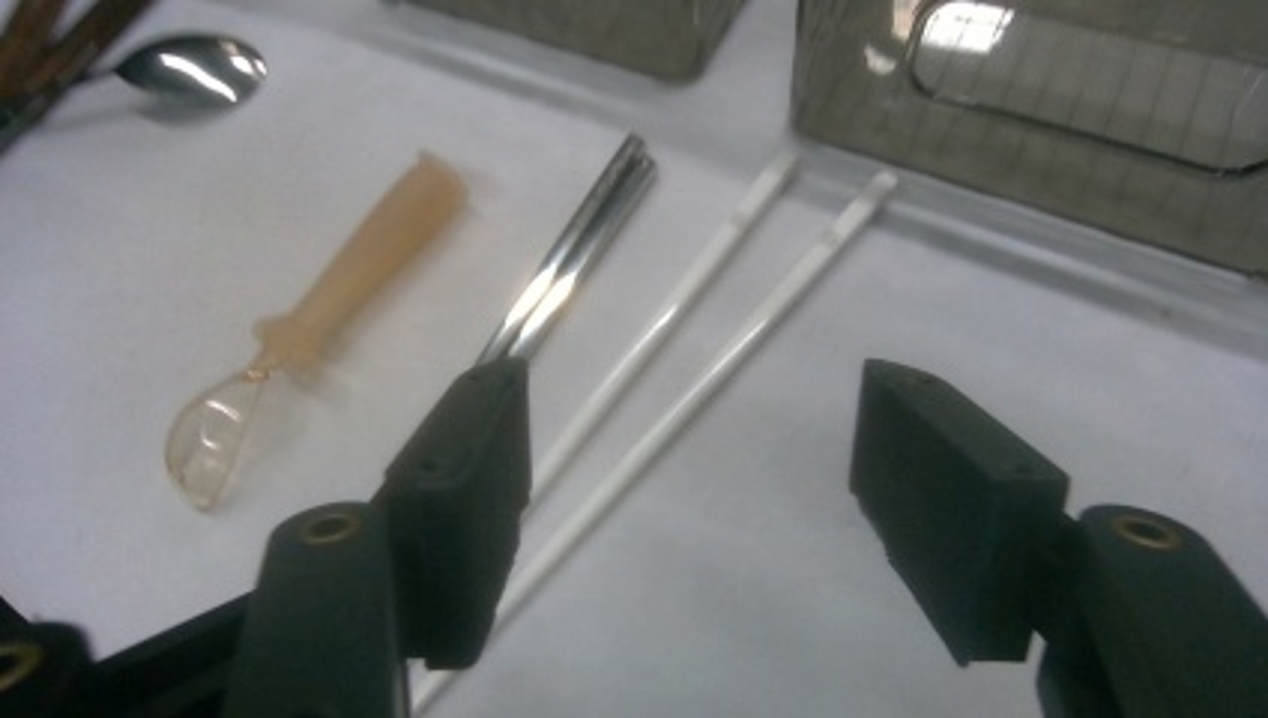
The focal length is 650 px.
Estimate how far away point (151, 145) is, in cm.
25.3
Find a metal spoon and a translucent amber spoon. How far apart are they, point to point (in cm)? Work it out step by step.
Metal spoon: at (204, 70), depth ≈ 25.8 cm
Translucent amber spoon: at (426, 198), depth ≈ 20.7 cm
Offset in the image plane ≈ 12.3 cm
Depth offset = 25.8 - 20.7 = 5.1 cm
Straight-line distance = √(offset in the image plane² + depth offset²) = √(12.3² + 5.1²) = 13.3 cm
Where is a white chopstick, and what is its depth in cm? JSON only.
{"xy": [791, 291], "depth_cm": 19.3}
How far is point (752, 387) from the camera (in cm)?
18.3
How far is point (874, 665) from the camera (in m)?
0.153
